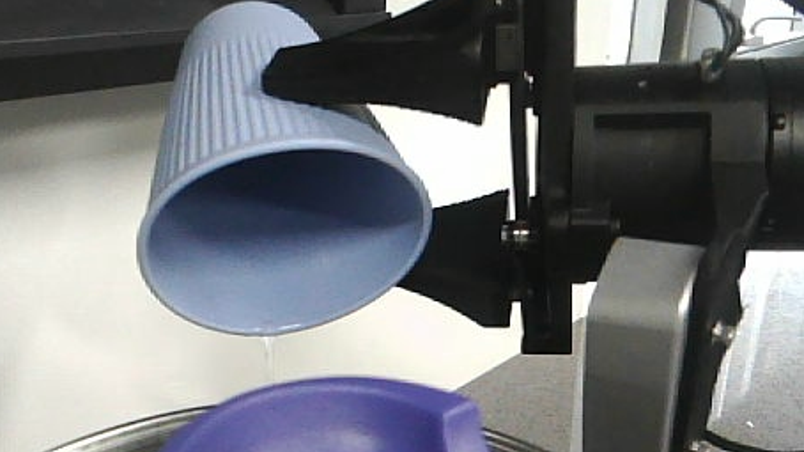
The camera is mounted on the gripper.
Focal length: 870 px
The true width of the pale blue ribbed cup is 77 millimetres.
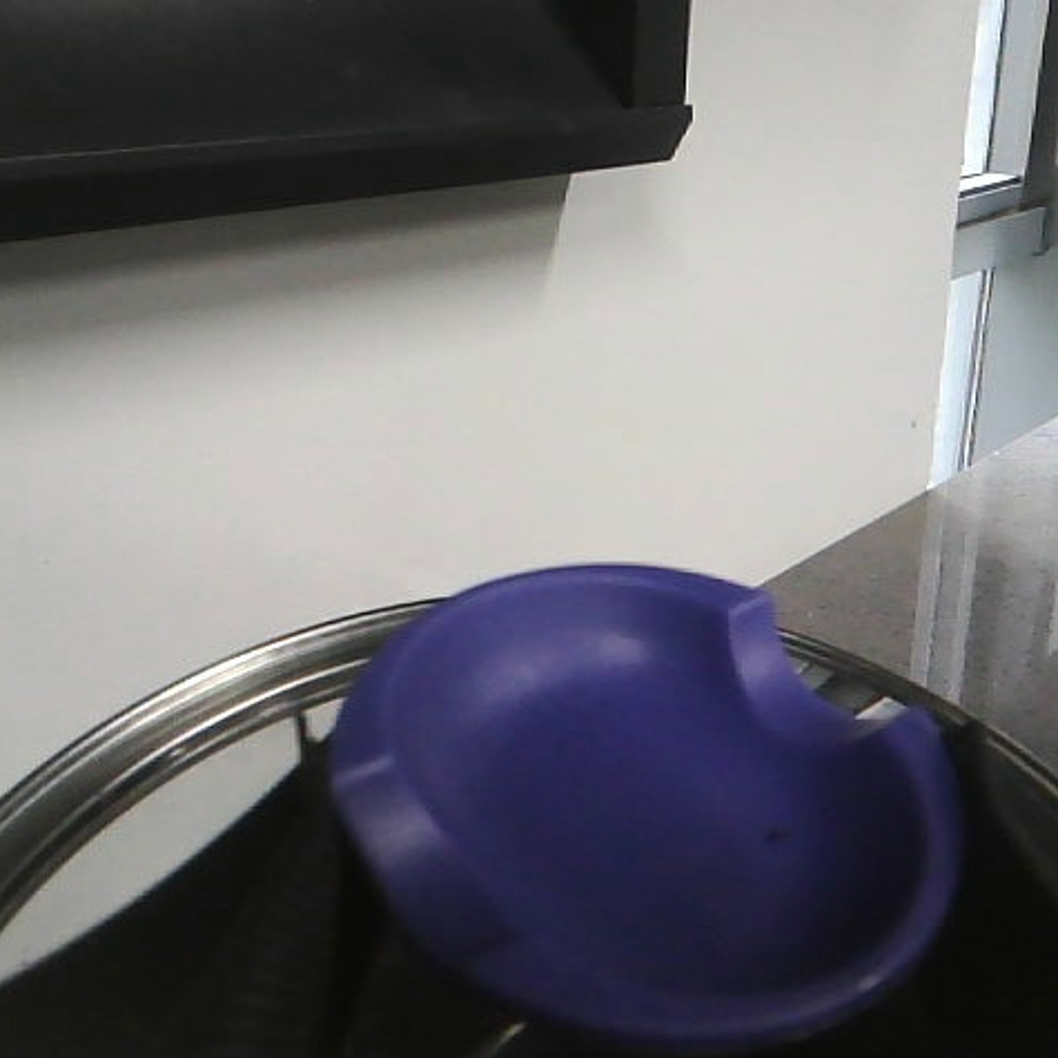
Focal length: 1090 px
The true width of the purple curved lid is 54 millimetres.
